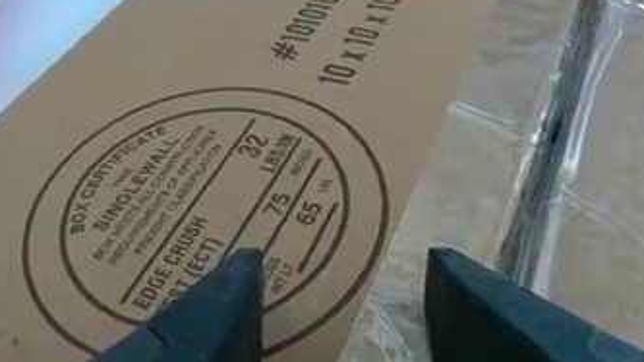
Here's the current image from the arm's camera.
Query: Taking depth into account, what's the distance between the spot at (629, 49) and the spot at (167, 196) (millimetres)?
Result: Approximately 130 mm.
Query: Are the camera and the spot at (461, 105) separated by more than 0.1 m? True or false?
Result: True.
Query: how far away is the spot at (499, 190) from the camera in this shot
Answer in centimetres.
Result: It's about 13.7 cm away.
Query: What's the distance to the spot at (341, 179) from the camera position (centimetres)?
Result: It's roughly 13.9 cm from the lens.
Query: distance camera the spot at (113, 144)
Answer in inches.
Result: It's 5.9 in away.
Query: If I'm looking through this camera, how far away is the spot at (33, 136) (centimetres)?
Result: The depth is 15.2 cm.
